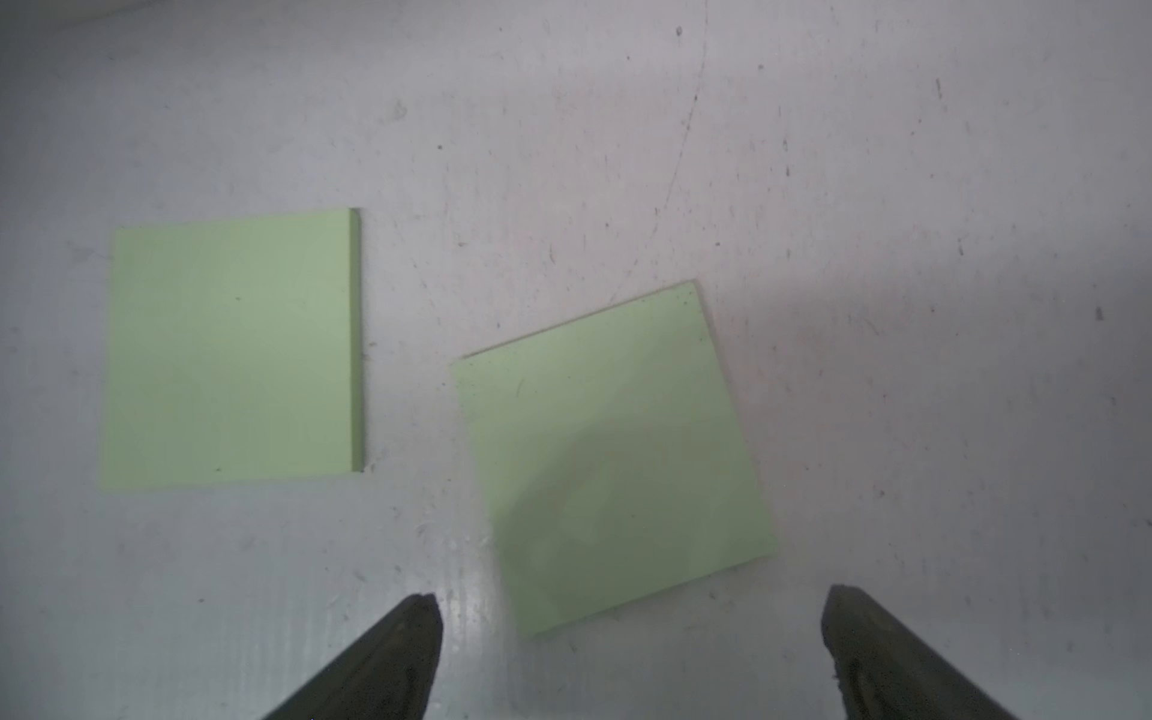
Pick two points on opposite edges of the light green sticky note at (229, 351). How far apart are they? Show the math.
Physical size ~ 7.5 cm
Edges: (227, 221), (232, 479)
Size in pixels = sqrt((232 - 227)**2 + (479 - 221)**2) = 258 px
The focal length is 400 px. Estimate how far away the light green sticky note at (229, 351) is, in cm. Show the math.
Depth = focal length * physical size / size in pixels = 400 * 7.5 / 258 = 11.6 cm
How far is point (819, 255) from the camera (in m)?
0.12
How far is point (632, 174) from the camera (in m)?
0.13
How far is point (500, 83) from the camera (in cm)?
13.0
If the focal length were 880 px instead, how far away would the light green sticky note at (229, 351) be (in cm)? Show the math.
Depth = focal length * physical size / size in pixels = 880 * 7.5 / 258 = 25.6 cm
